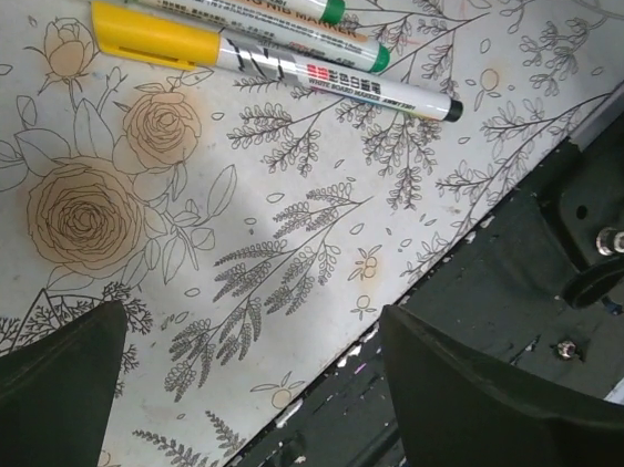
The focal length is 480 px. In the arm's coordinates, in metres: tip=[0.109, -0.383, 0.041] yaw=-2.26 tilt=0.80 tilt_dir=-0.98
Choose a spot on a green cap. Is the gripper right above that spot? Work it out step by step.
Green cap: pixel (333, 16)
Going straight down, the gripper lands at: (230, 293)
Gap right in the picture ≈ 0.036 m
Gap up in the picture ≈ 0.102 m
Picture right, in the arm's axes = (cos(yaw), sin(yaw)) = (cos(-2.26), sin(-2.26)) = (-0.636, -0.772)
Picture up, in the arm's axes = (-sin(yaw), cos(yaw)) = (0.772, -0.636)
Move = gap right × picture right + gap up × picture up = 0.036 × (-0.636, -0.772) + 0.102 × (0.772, -0.636) = (0.056, -0.093) m
New position = tip + move = (0.109, -0.383) + (0.056, -0.093) = (0.165, -0.476) m
Length of the move = √(0.056² + (-0.093)²) = 0.109 m
Lined up (within 0.02 m)? 0.109 ≥ 0.02, so no
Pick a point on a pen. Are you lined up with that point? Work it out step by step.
Pen: pixel (136, 35)
Going straight down, the gripper lands at: (230, 293)
Gap right in the picture ≈ -0.033 m
Gap up in the picture ≈ 0.088 m
Picture right, in the arm's axes = (cos(yaw), sin(yaw)) = (cos(-2.26), sin(-2.26)) = (-0.636, -0.772)
Picture up, in the arm's axes = (-sin(yaw), cos(yaw)) = (0.772, -0.636)
Move = gap right × picture right + gap up × picture up = -0.033 × (-0.636, -0.772) + 0.088 × (0.772, -0.636) = (0.089, -0.030) m
New position = tip + move = (0.109, -0.383) + (0.089, -0.030) = (0.198, -0.413) m
Length of the move = √(0.089² + (-0.030)²) = 0.094 m
Lined up (within 0.02 m)? 0.094 ≥ 0.02, so no
